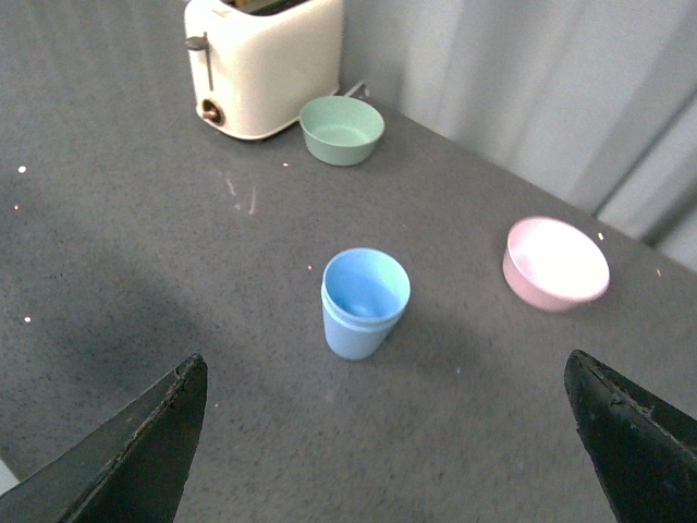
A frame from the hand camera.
### Tell me how far into the scene the spot at (x=29, y=235) sits, measured from the camera. Roughly is fine.
It's roughly 476 millimeters from the lens.

### Camera-to-spot at (x=369, y=271) range? Roughly is fine.
Depth: 417 millimeters.

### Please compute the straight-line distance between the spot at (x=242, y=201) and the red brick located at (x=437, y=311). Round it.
I'd need a view that shows the red brick, and this one doesn't.

### Point to the pink bowl, then give the depth in millimeters.
(x=555, y=263), 544 millimeters

